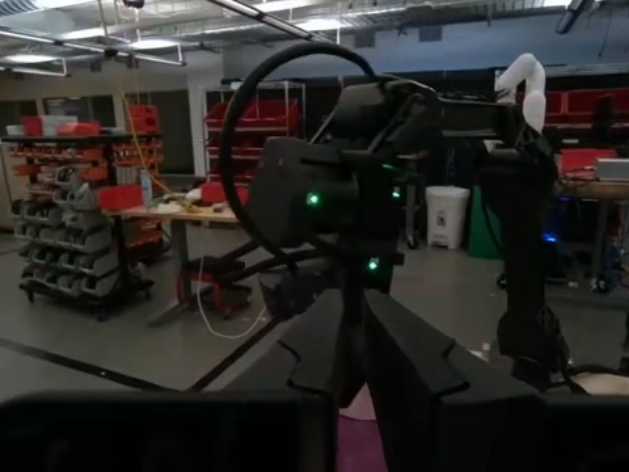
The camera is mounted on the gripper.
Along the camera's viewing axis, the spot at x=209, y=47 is nineteen feet out.
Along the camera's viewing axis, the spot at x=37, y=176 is eleven feet out.
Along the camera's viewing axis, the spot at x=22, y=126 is ten feet out.
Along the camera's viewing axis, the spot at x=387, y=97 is one foot out.
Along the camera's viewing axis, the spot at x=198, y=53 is nineteen feet out.
